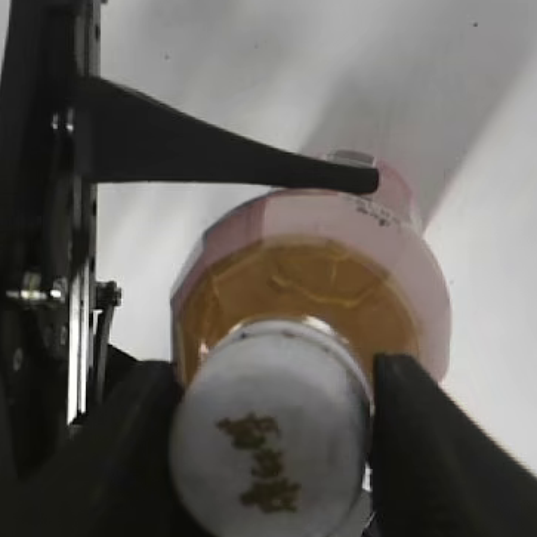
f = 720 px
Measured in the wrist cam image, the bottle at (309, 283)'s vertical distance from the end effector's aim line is 1.3 cm up.
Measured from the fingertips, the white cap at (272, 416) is 2.3 cm away.
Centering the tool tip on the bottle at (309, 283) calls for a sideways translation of 0.7 cm right.
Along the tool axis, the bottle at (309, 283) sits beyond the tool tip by 2.2 cm.
